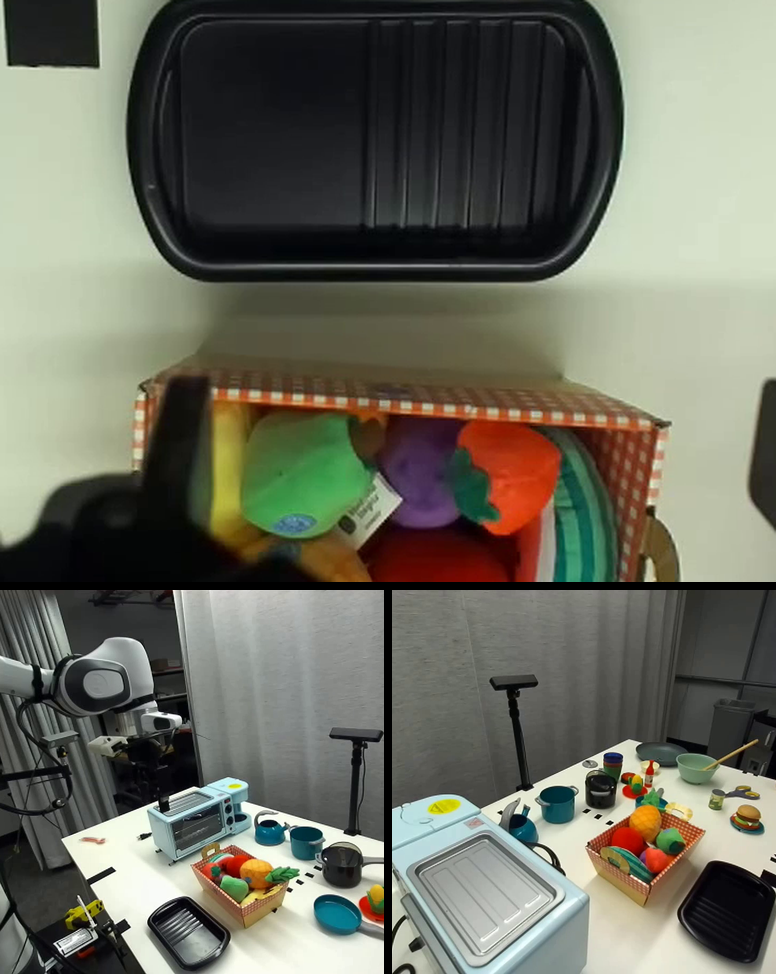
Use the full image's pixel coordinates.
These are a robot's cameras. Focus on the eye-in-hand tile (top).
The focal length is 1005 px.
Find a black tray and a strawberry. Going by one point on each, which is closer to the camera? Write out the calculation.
Black tray: pixel (273, 129), depth ≈ 54.3 cm
Strawberry: pixel (510, 474), depth ≈ 47.4 cm
Compare the depths: 47.4 < 54.3
Closer: strawberry
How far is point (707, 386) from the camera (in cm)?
58.8
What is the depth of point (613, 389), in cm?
59.1
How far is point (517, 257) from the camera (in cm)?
54.8
